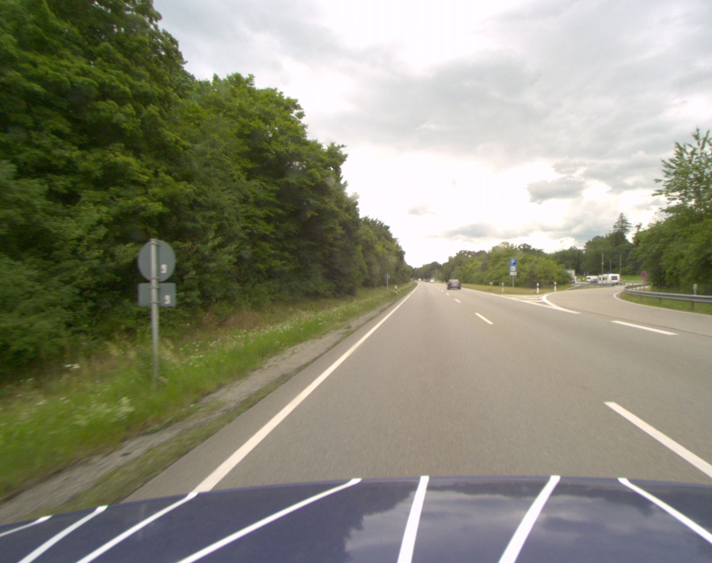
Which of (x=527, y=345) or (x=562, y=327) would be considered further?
(x=562, y=327)

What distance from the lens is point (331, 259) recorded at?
28010 millimetres

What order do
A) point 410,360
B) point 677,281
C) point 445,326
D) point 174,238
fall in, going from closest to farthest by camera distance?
point 410,360, point 445,326, point 174,238, point 677,281

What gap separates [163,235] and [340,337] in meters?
7.14

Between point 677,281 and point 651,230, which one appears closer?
point 677,281

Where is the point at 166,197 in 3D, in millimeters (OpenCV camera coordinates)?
(-4953, -2277, 11604)

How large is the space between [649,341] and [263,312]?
14.7m

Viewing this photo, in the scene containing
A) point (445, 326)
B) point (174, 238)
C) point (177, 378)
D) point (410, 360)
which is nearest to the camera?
point (177, 378)

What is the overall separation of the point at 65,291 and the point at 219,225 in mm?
4607

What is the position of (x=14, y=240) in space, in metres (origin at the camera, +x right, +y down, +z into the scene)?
(-6.67, -0.81, 9.17)

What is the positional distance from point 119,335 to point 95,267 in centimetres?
237

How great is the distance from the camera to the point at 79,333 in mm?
9098

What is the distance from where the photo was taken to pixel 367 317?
17.9 m

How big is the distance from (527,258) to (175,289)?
2852 inches

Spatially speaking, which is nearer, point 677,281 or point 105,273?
point 105,273

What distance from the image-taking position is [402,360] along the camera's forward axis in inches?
311

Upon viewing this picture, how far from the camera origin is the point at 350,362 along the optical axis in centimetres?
805

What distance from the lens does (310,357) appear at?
922 cm

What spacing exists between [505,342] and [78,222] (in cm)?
1013

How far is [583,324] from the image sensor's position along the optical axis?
1172 cm

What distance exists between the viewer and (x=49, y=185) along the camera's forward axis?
1023cm

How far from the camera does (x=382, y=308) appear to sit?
23.3 m

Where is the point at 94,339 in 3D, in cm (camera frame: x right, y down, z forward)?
(-613, 142, 1069)
